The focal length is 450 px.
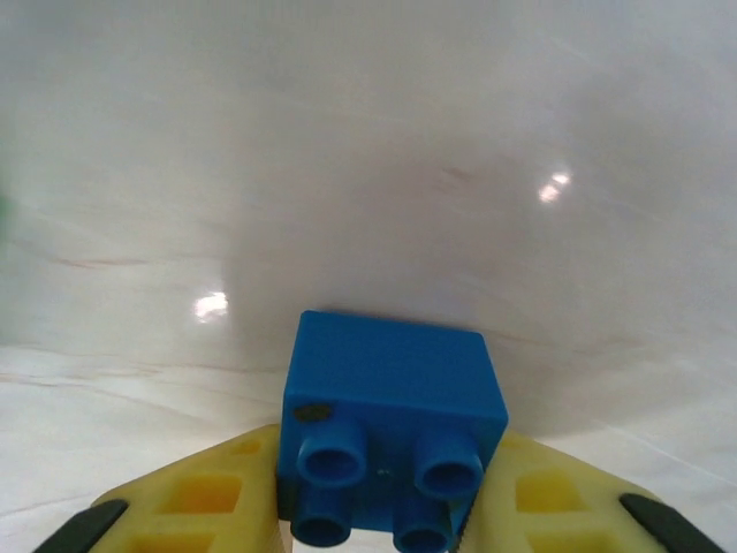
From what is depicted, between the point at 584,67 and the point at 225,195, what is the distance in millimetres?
53

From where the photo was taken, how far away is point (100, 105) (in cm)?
6.3

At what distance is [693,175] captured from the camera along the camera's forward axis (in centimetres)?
6.4

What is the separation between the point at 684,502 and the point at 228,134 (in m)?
0.124

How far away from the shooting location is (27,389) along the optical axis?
9.4 cm

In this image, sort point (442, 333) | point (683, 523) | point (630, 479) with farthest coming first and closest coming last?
point (630, 479) > point (442, 333) > point (683, 523)

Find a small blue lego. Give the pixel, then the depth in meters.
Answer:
[392,381], 0.067 meters

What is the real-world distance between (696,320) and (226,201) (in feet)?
0.265

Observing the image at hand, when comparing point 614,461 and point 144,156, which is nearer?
point 144,156

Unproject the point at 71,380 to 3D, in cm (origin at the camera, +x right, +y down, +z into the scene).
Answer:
(-6.0, 2.1, 9.2)

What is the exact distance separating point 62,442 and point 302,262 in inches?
3.02

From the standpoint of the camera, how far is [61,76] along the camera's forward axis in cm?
6.1

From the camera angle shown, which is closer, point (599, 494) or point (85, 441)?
point (599, 494)

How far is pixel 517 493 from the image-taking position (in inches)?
2.67

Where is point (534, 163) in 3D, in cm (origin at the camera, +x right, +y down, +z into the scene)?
(2.4, -1.6, 6.4)

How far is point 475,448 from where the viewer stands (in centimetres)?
6.6

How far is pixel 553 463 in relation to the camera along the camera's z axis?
0.234ft

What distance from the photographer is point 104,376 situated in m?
0.091
